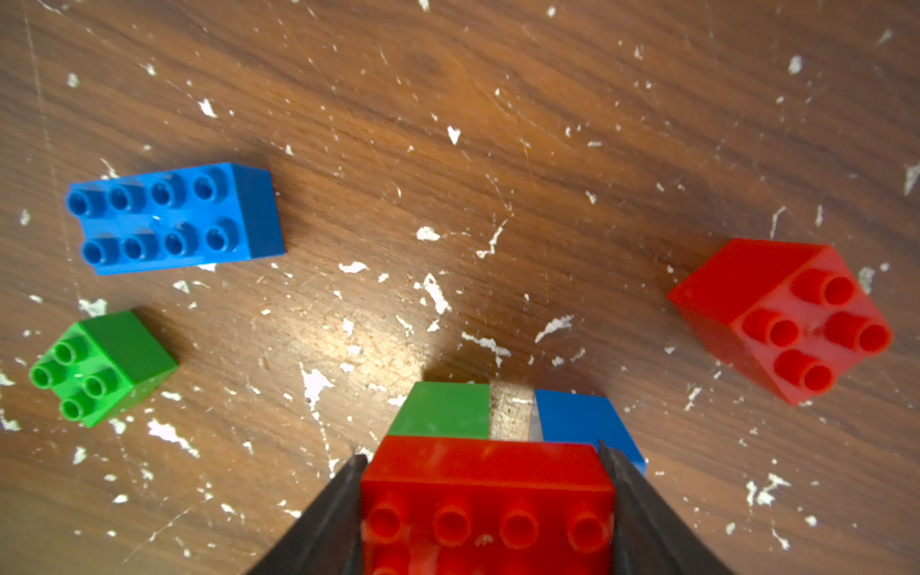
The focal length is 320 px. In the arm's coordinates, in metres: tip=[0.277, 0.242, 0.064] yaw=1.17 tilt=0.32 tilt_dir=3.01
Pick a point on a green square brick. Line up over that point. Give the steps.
Green square brick: at (445, 410)
Spot straight below the gripper: (476, 474)
Gap right in the picture ≈ -0.012 m
Gap up in the picture ≈ 0.009 m
Picture right, in the arm's axes = (cos(yaw), sin(yaw)) = (cos(1.17), sin(1.17)) = (0.390, 0.921)
Picture up, in the arm's axes = (-sin(yaw), cos(yaw)) = (-0.921, 0.390)
Move = gap right × picture right + gap up × picture up = -0.012 × (0.390, 0.921) + 0.009 × (-0.921, 0.390) = (-0.013, -0.008) m
Target = tip + move = (0.277, 0.242) + (-0.013, -0.008) = (0.264, 0.234) m
Distance to move = √((-0.013)² + (-0.008)²) = 0.015 m
Lined up before moving (within 0.02 m)? 0.015 < 0.02, so yes
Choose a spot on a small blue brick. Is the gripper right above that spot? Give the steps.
Small blue brick: at (193, 216)
Spot straight below the gripper: (476, 474)
Gap right in the picture ≈ -0.104 m
Gap up in the picture ≈ 0.070 m
Picture right, in the arm's axes = (cos(yaw), sin(yaw)) = (cos(1.17), sin(1.17)) = (0.390, 0.921)
Picture up, in the arm's axes = (-sin(yaw), cos(yaw)) = (-0.921, 0.390)
Move = gap right × picture right + gap up × picture up = -0.104 × (0.390, 0.921) + 0.070 × (-0.921, 0.390) = (-0.105, -0.068) m
Target = tip + move = (0.277, 0.242) + (-0.105, -0.068) = (0.172, 0.174) m
Distance to move = √((-0.105)² + (-0.068)²) = 0.125 m
Lined up (within 0.02 m)? 0.125 ≥ 0.02, so no
